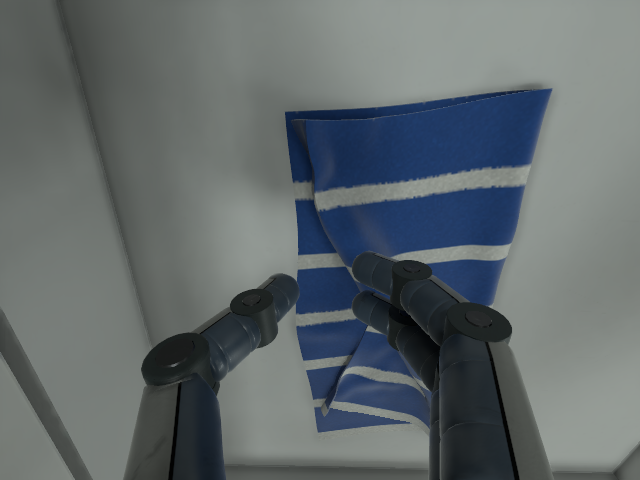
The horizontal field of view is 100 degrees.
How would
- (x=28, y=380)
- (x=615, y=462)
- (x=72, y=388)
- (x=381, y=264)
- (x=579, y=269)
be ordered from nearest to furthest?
(x=381, y=264), (x=28, y=380), (x=72, y=388), (x=579, y=269), (x=615, y=462)

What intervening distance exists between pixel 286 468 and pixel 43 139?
0.354 m

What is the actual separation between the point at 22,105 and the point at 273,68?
0.114m

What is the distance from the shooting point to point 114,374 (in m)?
0.184

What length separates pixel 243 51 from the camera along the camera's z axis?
0.141 meters

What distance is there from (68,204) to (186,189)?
0.058 metres

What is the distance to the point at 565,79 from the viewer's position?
0.147 metres

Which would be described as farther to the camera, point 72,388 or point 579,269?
point 579,269

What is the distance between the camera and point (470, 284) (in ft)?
0.647

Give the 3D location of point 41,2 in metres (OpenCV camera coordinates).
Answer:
(-0.128, -0.110, 0.125)

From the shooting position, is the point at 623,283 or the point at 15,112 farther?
the point at 623,283

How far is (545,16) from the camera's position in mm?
136

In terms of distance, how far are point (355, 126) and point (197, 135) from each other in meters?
0.091

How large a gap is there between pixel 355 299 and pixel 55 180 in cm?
15.9

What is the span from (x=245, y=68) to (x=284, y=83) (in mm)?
21

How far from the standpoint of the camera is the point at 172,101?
5.90 inches

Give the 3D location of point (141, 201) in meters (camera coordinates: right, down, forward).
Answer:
(-0.114, -0.025, 0.173)

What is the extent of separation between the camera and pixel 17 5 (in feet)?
0.377

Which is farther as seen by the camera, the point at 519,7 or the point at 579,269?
the point at 579,269

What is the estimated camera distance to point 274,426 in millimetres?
269

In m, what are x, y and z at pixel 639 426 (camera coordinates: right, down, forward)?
(0.325, 0.189, 0.274)

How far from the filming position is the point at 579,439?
11.12 inches

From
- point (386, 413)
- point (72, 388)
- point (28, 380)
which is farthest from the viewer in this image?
point (386, 413)
